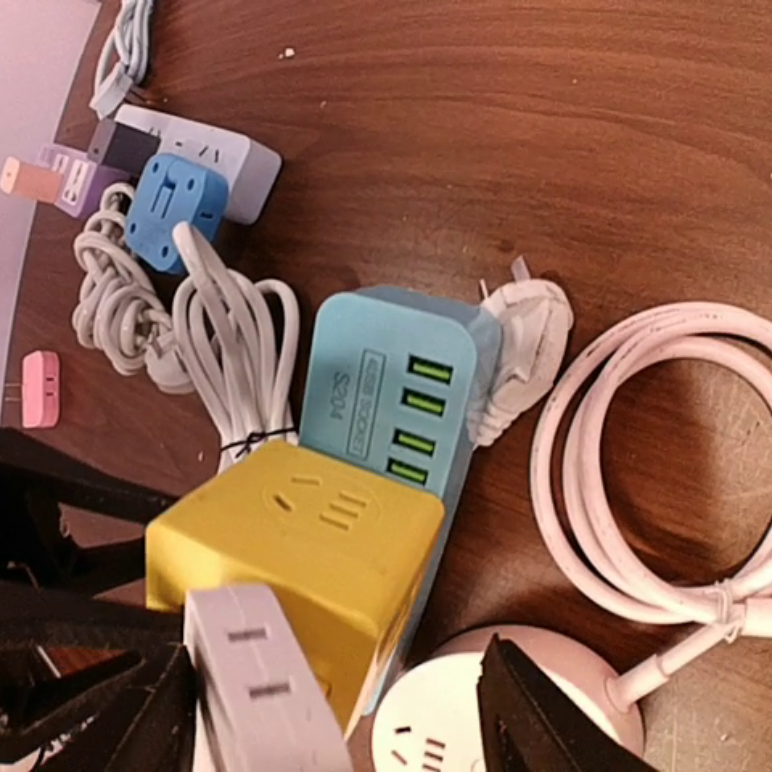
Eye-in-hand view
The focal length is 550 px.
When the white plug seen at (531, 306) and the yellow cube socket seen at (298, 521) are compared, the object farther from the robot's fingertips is the white plug.
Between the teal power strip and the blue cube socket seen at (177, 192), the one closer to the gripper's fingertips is the teal power strip.
